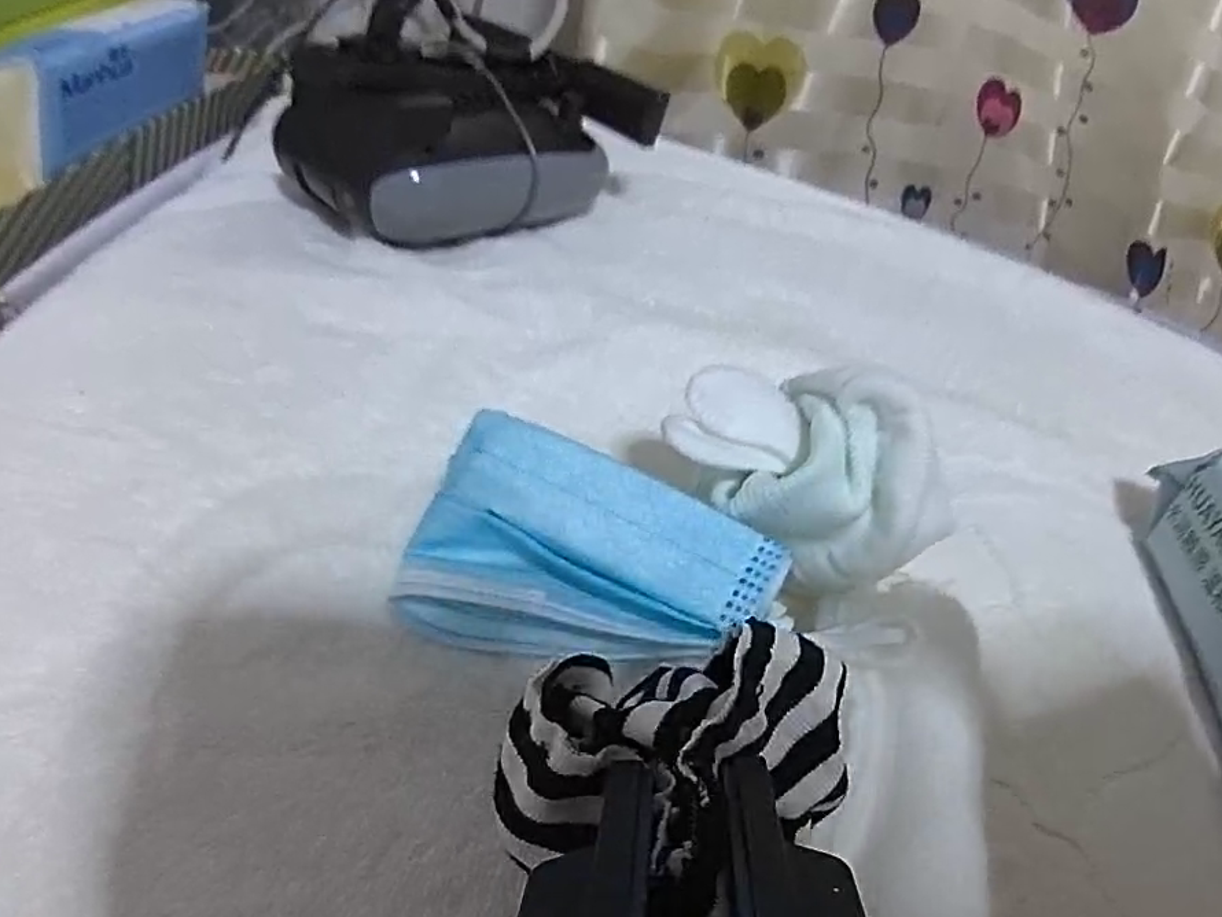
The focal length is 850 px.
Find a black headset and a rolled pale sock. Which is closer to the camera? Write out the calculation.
Black headset: at (438, 161), depth ≈ 28.9 cm
Rolled pale sock: at (823, 470), depth ≈ 18.6 cm
Compare the depths: 18.6 < 28.9
Closer: rolled pale sock
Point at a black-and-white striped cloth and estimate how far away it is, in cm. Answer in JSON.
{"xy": [680, 715], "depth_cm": 11.8}
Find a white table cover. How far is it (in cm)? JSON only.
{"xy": [63, 730], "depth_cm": 14.5}
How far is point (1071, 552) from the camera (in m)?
0.274
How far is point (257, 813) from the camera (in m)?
0.148
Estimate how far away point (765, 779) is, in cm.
10.7
